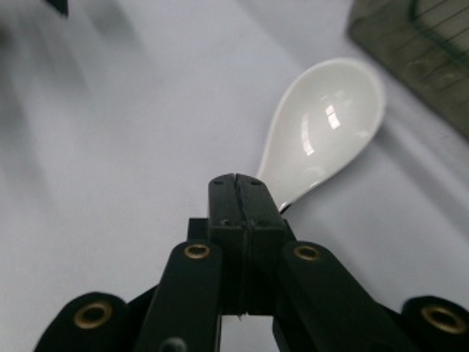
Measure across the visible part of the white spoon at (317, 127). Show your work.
Actual size ≈ 4.2 cm
Opposite edges: (286, 90), (347, 163)
Apparent size = √((347 - 286)² + (163 - 90)²) = 95 px
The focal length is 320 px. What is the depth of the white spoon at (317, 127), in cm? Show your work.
Distance = focal length × actual size / apparent size = 320 × 4.2 / 95 = 14.1 cm
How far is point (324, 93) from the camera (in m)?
0.139
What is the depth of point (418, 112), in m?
0.147
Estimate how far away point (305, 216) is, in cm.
13.9
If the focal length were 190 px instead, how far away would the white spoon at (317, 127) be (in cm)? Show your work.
Distance = focal length × actual size / apparent size = 190 × 4.2 / 95 = 8.4 cm
